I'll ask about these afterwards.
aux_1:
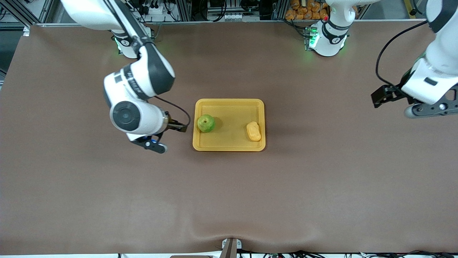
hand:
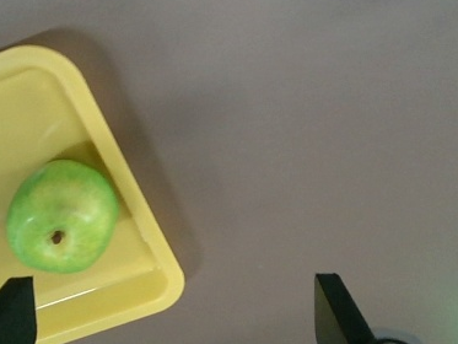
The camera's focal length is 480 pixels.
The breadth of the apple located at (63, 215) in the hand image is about 74 mm.
